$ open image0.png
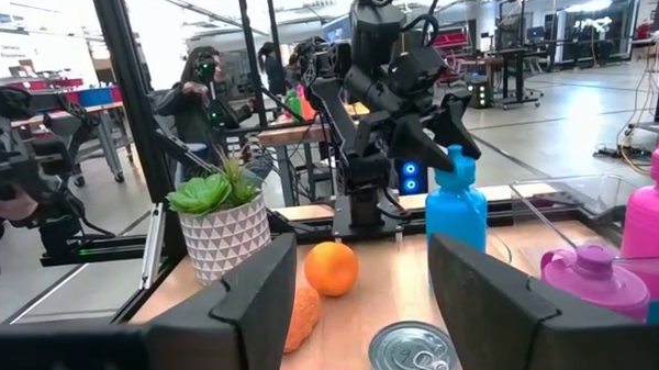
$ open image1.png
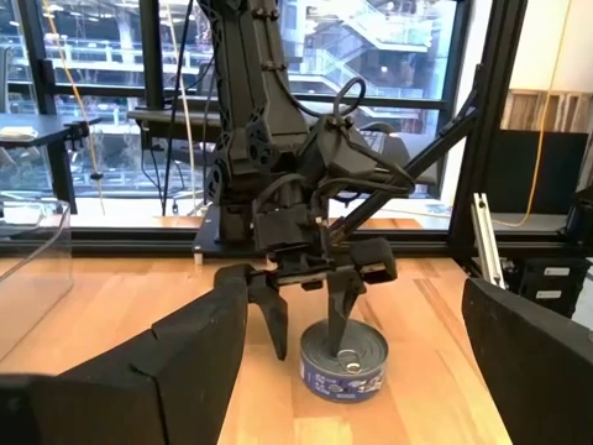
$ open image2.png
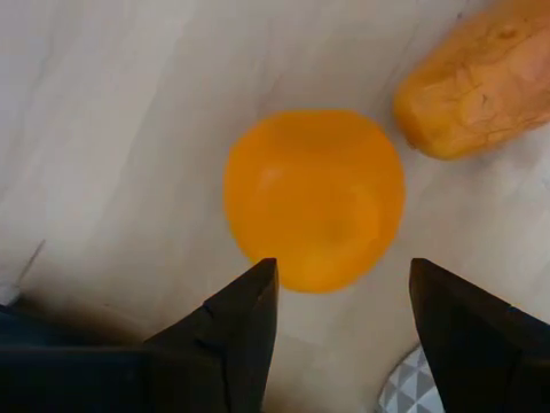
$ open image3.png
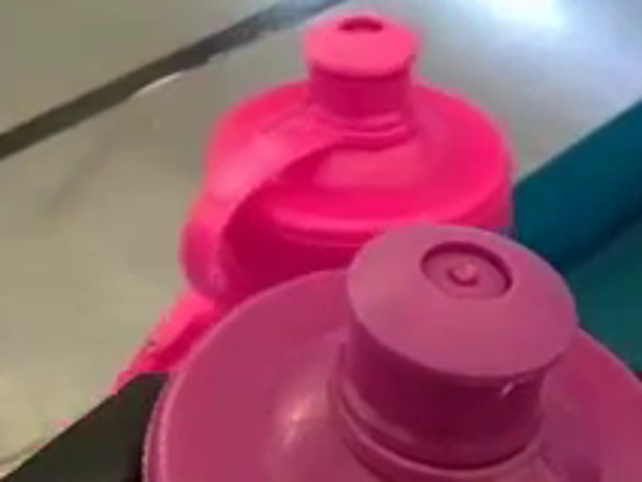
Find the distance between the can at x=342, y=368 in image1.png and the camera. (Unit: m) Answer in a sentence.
The can at x=342, y=368 in image1.png is at a depth of 0.37 m.
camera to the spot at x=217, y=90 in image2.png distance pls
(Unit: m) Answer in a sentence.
Measured from the camera, the spot at x=217, y=90 in image2.png is 0.18 m away.
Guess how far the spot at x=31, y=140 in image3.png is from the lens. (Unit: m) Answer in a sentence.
The spot at x=31, y=140 in image3.png has a depth from the camera of 1.86 m.
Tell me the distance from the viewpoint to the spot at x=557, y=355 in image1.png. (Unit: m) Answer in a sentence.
The spot at x=557, y=355 in image1.png is at a depth of 0.07 m.
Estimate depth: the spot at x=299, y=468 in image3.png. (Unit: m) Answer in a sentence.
The scene depth at the spot at x=299, y=468 in image3.png is 0.08 m.
